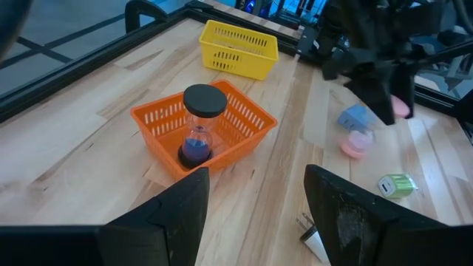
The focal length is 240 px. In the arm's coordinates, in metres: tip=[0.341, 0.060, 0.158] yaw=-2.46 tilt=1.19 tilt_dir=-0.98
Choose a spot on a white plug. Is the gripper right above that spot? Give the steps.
White plug: pixel (311, 239)
Spot straight below the gripper: below the picture
Offset right in the picture ≈ 0.102 m
Offset up in the picture ≈ 0.046 m
Picture right, in the arm's axes = (cos(yaw), sin(yaw)) = (cos(-2.46), sin(-2.46)) = (-0.777, -0.630)
Picture up, in the arm's axes = (-sin(yaw), cos(yaw)) = (0.630, -0.777)
Move = offset right · picture right + offset up · picture up = 0.102 · (-0.777, -0.630) + 0.046 · (0.630, -0.777) = (-0.050, -0.100) m
Goal = tip + move = (0.341, 0.060) + (-0.050, -0.100) = (0.291, -0.040) m
Distance to move = √((-0.050)² + (-0.100)²) = 0.112 m
Lined up (within 0.02 m)? 0.112 ≥ 0.02, so no
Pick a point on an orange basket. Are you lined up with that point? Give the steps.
Orange basket: pixel (245, 122)
Spot straight below the gripper: below the picture
Offset right in the picture ≈ 0.030 m
Offset up in the picture ≈ 0.206 m
Picture right, in the arm's axes = (cos(yaw), sin(yaw)) = (cos(-2.46), sin(-2.46)) = (-0.777, -0.630)
Picture up, in the arm's axes = (-sin(yaw), cos(yaw)) = (0.630, -0.777)
Move = offset right · picture right + offset up · picture up = 0.030 · (-0.777, -0.630) + 0.206 · (0.630, -0.777) = (0.106, -0.179) m
Goal = tip + move = (0.341, 0.060) + (0.106, -0.179) = (0.447, -0.119) m
Distance to move = √(0.106² + (-0.179)²) = 0.208 m
Lined up (within 0.02 m)? 0.208 ≥ 0.02, so no
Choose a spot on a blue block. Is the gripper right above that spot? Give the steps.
Blue block: pixel (355, 119)
Spot straight below the gripper: below the picture
Offset right in the picture ≈ 0.232 m
Offset up in the picture ≈ 0.266 m
Picture right, in the arm's axes = (cos(yaw), sin(yaw)) = (cos(-2.46), sin(-2.46)) = (-0.777, -0.630)
Picture up, in the arm's axes = (-sin(yaw), cos(yaw)) = (0.630, -0.777)
Move = offset right · picture right + offset up · picture up = 0.232 · (-0.777, -0.630) + 0.266 · (0.630, -0.777) = (-0.013, -0.353) m
Goal = tip + move = (0.341, 0.060) + (-0.013, -0.353) = (0.328, -0.293) m
Distance to move = √((-0.013)² + (-0.353)²) = 0.353 m
Lined up (within 0.02 m)? 0.353 ≥ 0.02, so no
